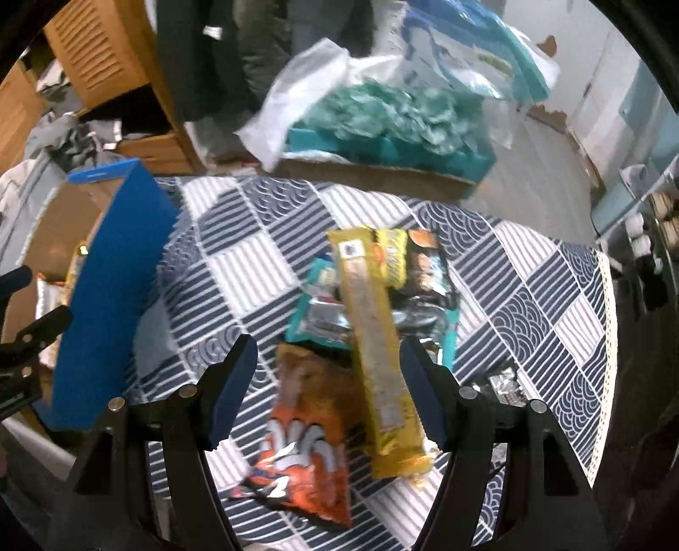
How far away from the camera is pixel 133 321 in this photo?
24.1cm

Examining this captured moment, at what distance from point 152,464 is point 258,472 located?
15.6cm

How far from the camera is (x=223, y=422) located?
7.0cm

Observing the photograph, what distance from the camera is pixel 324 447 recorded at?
15.1 centimetres

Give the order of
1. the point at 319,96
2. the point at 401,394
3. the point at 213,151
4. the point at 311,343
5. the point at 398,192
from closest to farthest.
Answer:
the point at 401,394 < the point at 311,343 < the point at 319,96 < the point at 398,192 < the point at 213,151

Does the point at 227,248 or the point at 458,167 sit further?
the point at 458,167

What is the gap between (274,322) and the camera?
24.9 cm

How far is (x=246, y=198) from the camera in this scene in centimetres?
29.0

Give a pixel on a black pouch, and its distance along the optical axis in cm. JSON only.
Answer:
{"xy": [425, 276], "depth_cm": 22.4}

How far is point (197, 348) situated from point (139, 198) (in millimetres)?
176

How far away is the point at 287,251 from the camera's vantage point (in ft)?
0.896

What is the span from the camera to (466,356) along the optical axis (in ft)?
0.760

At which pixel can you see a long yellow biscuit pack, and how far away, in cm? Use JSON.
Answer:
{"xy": [374, 339], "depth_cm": 17.8}

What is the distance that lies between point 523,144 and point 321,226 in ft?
4.033

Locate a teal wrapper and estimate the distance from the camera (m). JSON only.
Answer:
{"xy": [318, 314], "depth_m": 0.237}

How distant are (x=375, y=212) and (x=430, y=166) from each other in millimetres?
185

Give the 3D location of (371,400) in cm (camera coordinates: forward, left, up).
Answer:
(15.7, -2.8, -8.4)

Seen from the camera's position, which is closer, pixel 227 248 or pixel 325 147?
pixel 227 248

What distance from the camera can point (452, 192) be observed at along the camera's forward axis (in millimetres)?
423

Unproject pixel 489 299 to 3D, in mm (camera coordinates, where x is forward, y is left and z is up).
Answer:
(248, -175, -28)

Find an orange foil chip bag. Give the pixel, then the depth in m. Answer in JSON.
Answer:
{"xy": [304, 441], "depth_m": 0.152}
